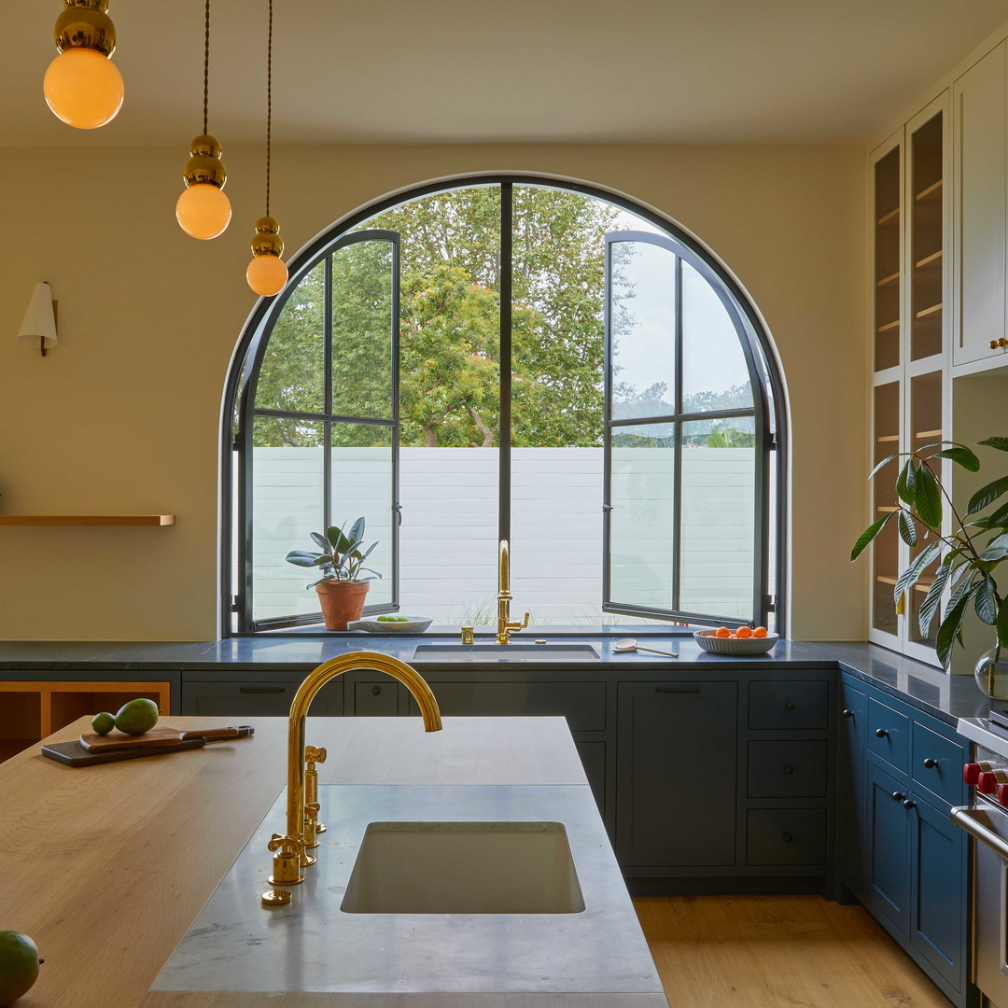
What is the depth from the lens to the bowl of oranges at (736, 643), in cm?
347.5
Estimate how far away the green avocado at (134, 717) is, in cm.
208.6
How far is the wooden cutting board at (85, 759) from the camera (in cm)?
200.2
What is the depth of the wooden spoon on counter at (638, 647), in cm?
360.1
